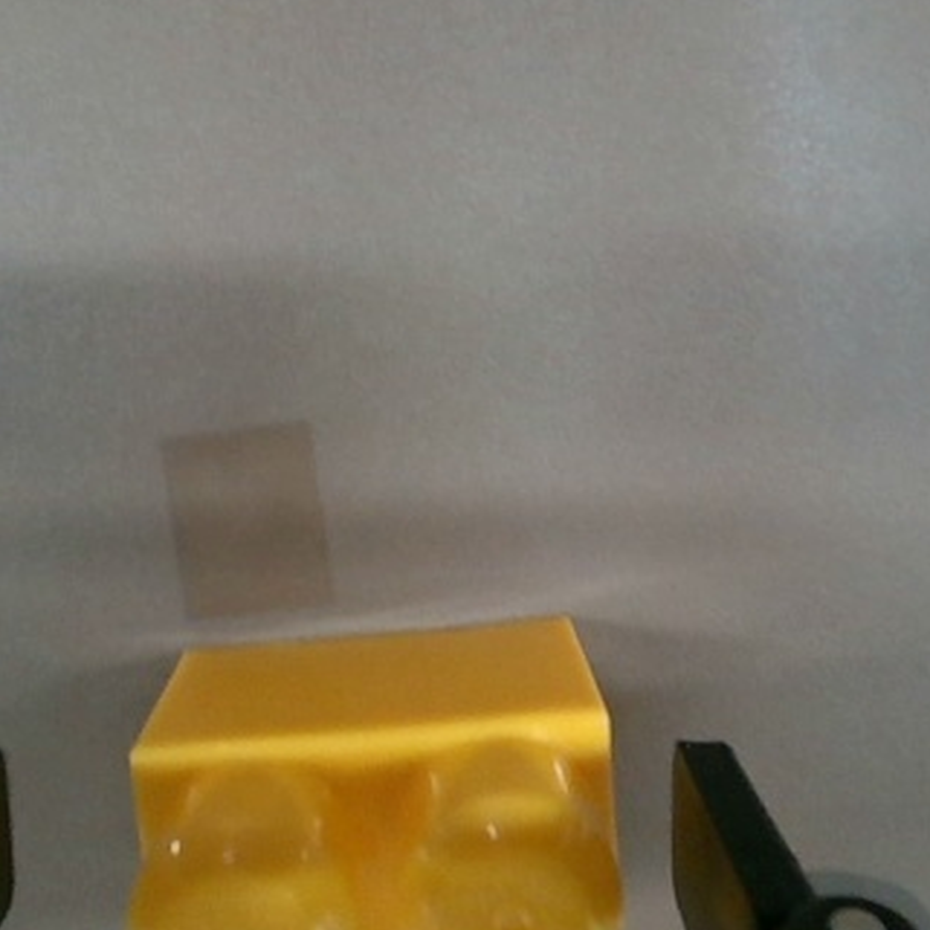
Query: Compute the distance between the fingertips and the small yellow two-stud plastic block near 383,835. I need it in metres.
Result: Roughly 0.022 m.
